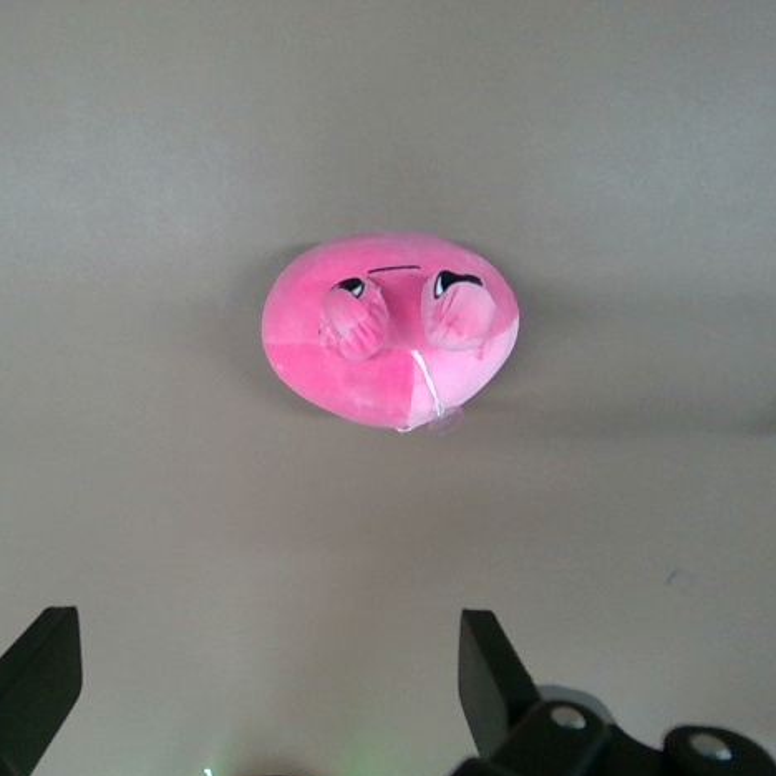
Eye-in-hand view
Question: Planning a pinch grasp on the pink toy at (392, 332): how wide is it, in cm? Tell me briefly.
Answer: The span of the pink toy at (392, 332) from edge to edge is 18.0 centimeters.

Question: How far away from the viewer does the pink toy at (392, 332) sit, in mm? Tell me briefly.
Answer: The depth of the pink toy at (392, 332) is 417 millimeters.

